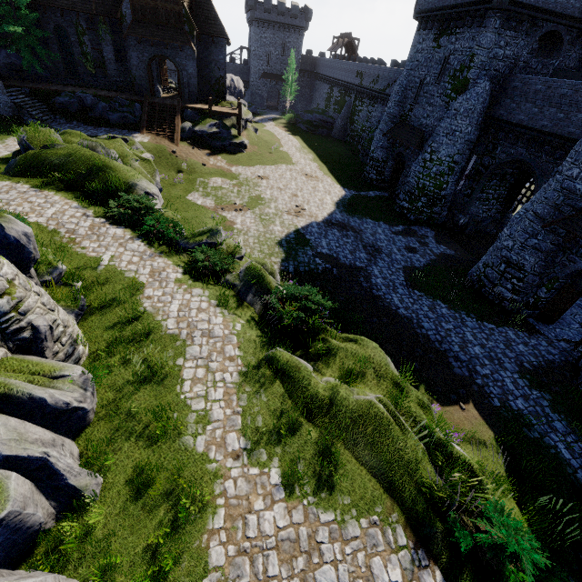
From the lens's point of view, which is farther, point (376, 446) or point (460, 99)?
point (460, 99)

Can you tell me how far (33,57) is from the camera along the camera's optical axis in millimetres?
26734

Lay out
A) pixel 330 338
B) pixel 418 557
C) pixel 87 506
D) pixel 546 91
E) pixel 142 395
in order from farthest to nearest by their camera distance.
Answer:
pixel 546 91, pixel 330 338, pixel 142 395, pixel 418 557, pixel 87 506

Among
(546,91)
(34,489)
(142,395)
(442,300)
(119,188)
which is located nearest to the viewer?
(34,489)

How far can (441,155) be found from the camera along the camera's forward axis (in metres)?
23.1

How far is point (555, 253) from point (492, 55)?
14.9 metres

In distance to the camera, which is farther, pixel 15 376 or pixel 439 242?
pixel 439 242

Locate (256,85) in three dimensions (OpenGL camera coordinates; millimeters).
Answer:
(-7075, 42734, -60375)

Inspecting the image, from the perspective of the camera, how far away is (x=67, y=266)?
10.5m

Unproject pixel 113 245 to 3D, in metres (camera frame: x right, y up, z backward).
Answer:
(-7.32, 1.85, -11.98)

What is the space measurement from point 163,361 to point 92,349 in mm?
2023

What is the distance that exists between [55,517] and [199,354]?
445 centimetres

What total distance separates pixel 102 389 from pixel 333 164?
1375 inches

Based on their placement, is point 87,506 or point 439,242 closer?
point 87,506

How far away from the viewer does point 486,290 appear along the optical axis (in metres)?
17.9

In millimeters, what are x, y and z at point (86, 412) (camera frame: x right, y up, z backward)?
(-4541, -2700, -6473)

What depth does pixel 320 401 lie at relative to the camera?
313 inches

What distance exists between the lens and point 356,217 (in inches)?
966

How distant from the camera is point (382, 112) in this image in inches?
1469

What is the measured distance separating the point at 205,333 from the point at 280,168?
84.9 ft

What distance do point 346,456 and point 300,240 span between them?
47.2 ft

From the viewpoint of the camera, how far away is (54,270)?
928 cm

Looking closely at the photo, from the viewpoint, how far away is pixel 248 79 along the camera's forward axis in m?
62.0
